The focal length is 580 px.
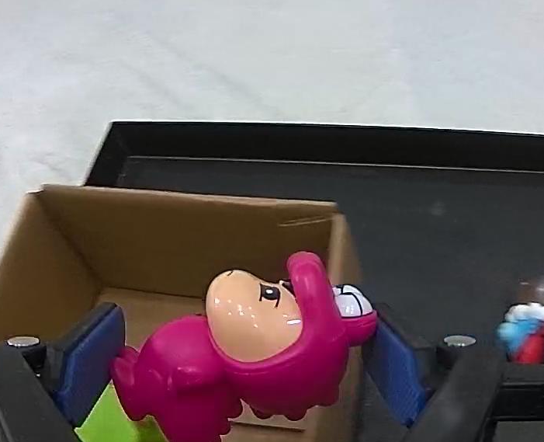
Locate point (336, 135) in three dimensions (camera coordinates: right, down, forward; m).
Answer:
(0.041, -0.053, 0.359)

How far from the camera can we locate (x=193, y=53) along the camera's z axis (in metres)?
0.471

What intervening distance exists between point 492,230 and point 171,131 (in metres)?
0.218

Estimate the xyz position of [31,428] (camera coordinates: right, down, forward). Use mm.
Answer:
(-31, 28, 68)

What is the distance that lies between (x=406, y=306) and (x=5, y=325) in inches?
8.34

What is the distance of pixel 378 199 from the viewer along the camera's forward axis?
14.20 inches

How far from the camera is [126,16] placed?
51.7 centimetres

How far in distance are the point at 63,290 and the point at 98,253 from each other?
2.9 cm

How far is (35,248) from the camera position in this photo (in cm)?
26.9

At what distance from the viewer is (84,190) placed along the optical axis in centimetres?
26.2

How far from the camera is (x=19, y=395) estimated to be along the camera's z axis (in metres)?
0.076

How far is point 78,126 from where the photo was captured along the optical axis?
43.7cm

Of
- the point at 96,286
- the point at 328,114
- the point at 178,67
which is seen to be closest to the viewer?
the point at 96,286

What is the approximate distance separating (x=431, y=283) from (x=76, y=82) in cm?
33.7

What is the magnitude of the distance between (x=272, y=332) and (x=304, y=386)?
0.013 m

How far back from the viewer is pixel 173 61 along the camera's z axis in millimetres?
469

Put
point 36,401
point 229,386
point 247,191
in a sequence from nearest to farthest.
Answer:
point 36,401 < point 229,386 < point 247,191

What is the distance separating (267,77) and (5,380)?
1.285 feet

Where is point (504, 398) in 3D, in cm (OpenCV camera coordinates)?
(3.8, 3.0, 8.7)

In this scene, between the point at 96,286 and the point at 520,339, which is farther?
the point at 96,286

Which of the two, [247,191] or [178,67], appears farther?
[178,67]

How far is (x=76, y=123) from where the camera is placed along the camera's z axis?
1.441 feet

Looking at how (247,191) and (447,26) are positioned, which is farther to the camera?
(447,26)
